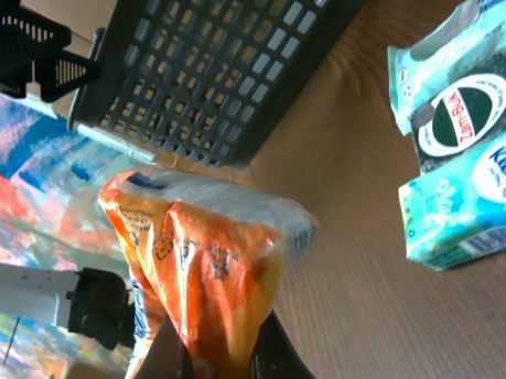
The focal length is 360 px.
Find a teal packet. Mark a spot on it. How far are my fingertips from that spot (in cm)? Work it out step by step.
Where the fingertips would meet: pixel (207, 327), depth ~ 9.5 cm
Teal packet: pixel (482, 205), depth ~ 17.3 cm
Forward = object depth - fingertip depth = 17.3 - 9.5 = 7.8 cm
Right of the fingertips ~ 13.4 cm
Down from the fingertips ~ -3.0 cm
Straight-line distance = sqrt(forward**2 + right**2 + down**2) = sqrt(7.8**2 + 13.4**2 + (-3.0)**2) = 15.8 cm
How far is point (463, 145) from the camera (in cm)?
20.5
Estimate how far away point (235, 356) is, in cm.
6.4
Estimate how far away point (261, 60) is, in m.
0.49
